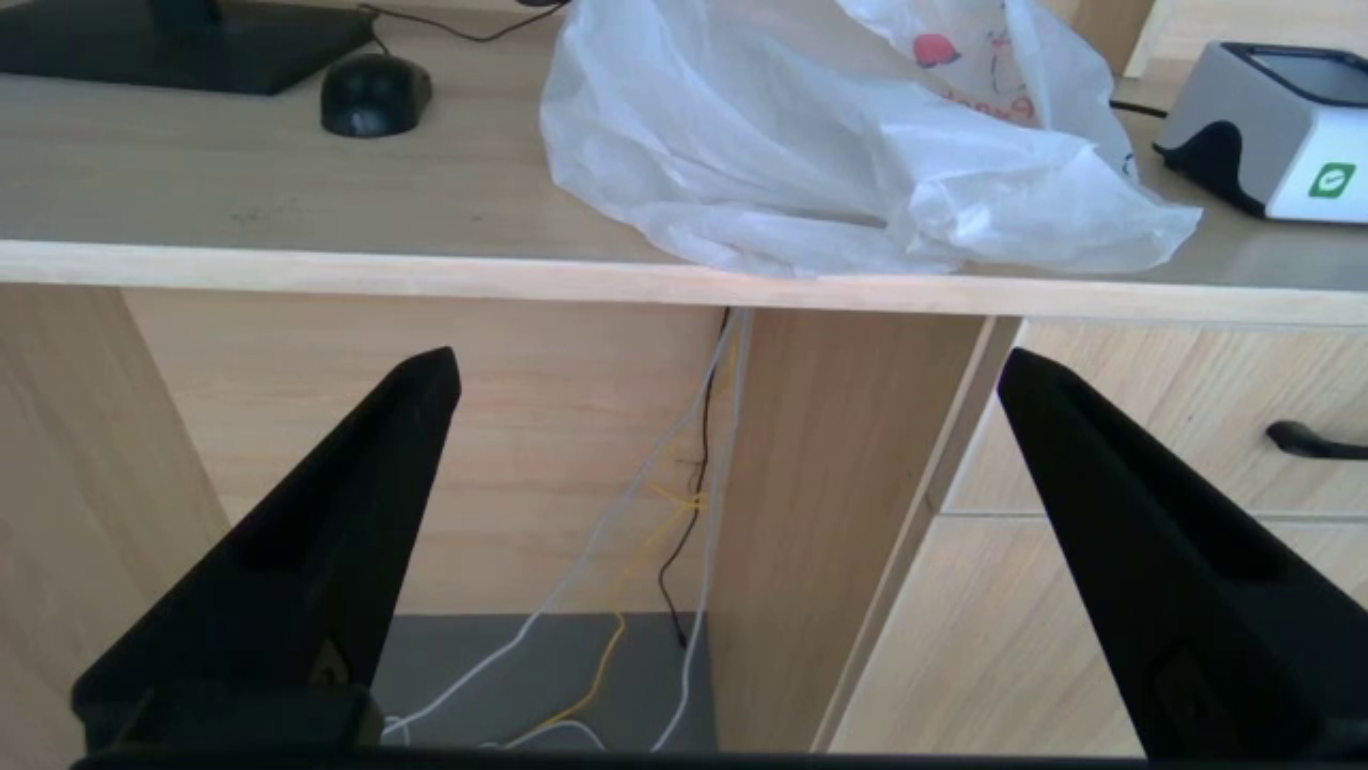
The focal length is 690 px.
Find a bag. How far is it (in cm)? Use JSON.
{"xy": [832, 129], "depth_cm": 23.7}
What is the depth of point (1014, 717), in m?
0.56
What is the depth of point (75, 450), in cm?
74.1
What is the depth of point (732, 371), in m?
0.88
